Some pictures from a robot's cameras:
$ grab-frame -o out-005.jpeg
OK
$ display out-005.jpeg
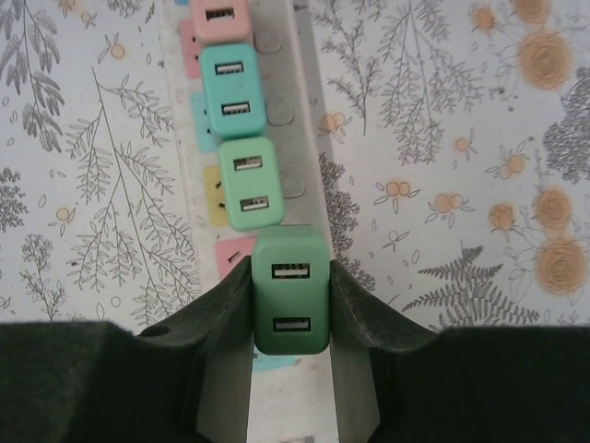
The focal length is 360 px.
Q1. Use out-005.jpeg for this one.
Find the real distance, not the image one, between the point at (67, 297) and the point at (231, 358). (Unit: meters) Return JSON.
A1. {"estimate_m": 0.179}

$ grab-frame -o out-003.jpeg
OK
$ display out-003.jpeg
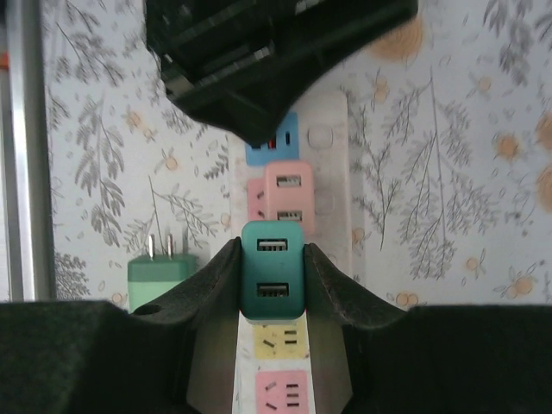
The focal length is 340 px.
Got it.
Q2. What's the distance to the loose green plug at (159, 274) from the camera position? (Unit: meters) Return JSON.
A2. {"estimate_m": 0.222}

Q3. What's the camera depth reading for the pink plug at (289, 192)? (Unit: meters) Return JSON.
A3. {"estimate_m": 0.177}

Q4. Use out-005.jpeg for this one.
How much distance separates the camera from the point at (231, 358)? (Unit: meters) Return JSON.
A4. {"estimate_m": 0.093}

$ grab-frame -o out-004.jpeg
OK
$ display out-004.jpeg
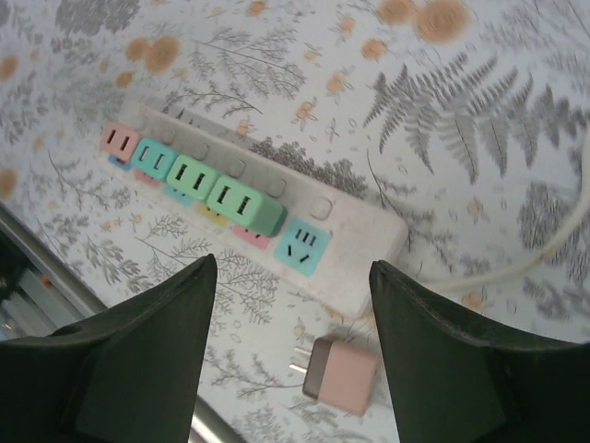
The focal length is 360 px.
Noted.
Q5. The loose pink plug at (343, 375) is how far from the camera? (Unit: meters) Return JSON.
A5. {"estimate_m": 0.243}

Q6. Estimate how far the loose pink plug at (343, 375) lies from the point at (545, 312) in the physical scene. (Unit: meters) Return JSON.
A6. {"estimate_m": 0.137}

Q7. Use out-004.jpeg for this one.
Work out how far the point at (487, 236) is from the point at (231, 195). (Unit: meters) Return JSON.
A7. {"estimate_m": 0.180}

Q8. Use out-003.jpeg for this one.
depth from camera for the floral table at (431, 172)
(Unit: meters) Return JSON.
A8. {"estimate_m": 0.249}

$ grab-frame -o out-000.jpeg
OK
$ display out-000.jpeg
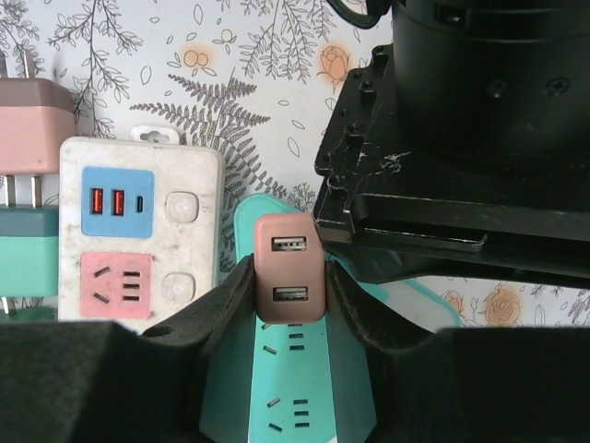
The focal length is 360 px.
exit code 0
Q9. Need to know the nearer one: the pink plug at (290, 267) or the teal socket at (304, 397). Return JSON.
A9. {"estimate": "pink plug"}

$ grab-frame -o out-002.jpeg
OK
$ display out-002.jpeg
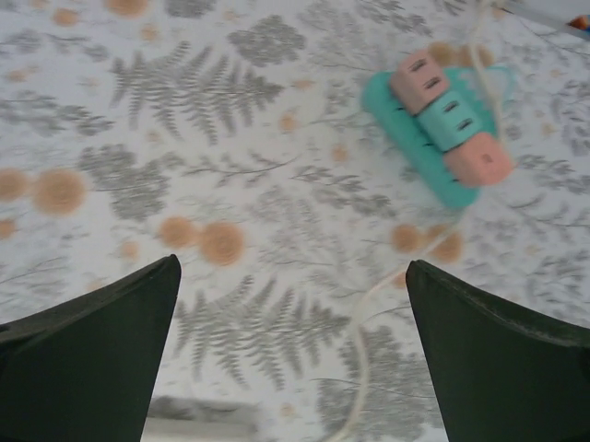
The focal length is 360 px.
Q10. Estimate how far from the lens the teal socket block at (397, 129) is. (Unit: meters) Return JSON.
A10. {"estimate_m": 0.344}

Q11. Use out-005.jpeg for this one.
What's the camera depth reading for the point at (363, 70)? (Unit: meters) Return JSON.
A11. {"estimate_m": 0.243}

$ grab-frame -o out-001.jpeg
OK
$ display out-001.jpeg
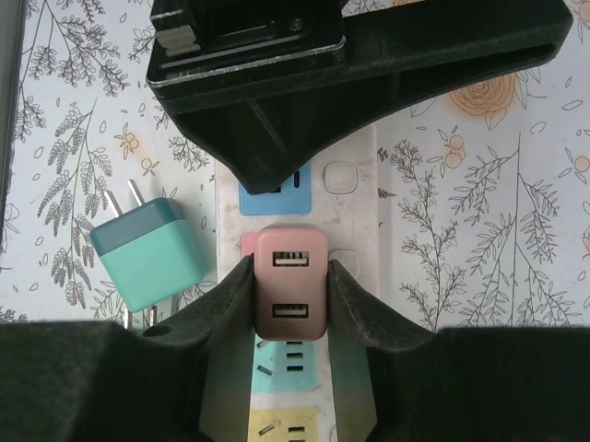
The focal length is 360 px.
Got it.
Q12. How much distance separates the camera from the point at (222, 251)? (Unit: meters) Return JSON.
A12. {"estimate_m": 0.170}

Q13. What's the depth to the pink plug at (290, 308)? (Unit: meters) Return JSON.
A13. {"estimate_m": 0.125}

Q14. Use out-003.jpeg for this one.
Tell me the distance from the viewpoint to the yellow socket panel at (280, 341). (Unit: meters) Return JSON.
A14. {"estimate_m": 0.219}

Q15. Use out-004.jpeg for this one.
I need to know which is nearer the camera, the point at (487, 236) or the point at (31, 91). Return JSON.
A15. {"estimate": "point at (487, 236)"}

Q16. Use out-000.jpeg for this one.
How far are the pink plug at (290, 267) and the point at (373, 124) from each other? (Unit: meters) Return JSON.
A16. {"estimate_m": 0.056}

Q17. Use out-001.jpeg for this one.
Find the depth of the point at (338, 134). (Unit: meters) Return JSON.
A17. {"estimate_m": 0.123}

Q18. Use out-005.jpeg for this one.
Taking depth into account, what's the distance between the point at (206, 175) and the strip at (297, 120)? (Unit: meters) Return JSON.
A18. {"estimate_m": 0.060}

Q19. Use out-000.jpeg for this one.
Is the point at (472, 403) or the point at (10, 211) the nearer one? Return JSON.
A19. {"estimate": "point at (472, 403)"}

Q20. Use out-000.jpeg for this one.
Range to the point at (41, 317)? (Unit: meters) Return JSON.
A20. {"estimate_m": 0.203}

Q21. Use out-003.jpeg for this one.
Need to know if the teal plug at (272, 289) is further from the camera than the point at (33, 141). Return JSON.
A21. {"estimate": false}

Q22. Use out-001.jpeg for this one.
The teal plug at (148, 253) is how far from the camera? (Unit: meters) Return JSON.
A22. {"estimate_m": 0.171}

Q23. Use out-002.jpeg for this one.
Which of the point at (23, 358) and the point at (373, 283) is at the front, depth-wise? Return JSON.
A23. {"estimate": "point at (23, 358)"}

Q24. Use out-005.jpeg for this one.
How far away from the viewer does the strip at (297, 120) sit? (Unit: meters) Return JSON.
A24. {"estimate_m": 0.207}

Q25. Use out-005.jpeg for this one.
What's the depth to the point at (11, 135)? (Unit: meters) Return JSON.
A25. {"estimate_m": 0.219}

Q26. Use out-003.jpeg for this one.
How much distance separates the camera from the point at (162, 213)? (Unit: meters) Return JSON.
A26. {"estimate_m": 0.248}

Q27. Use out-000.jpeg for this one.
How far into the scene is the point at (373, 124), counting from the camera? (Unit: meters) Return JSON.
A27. {"estimate_m": 0.107}

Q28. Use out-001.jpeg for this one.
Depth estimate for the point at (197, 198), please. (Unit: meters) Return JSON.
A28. {"estimate_m": 0.199}

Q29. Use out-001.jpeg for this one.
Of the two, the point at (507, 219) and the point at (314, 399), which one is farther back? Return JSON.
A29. {"estimate": "point at (507, 219)"}

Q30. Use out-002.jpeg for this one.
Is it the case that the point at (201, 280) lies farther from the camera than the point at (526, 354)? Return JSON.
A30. {"estimate": true}

